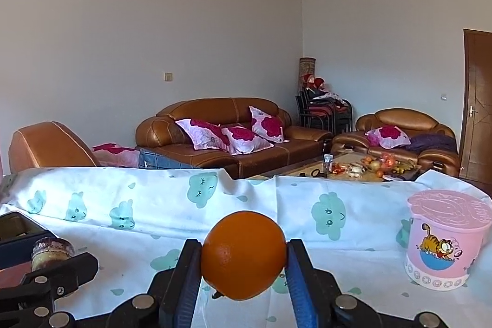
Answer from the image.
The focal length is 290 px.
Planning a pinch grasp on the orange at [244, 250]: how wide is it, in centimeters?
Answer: 3.2 centimeters.
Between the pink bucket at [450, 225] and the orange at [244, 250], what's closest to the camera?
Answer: The orange.
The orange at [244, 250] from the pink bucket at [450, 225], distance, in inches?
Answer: 8.7 inches.
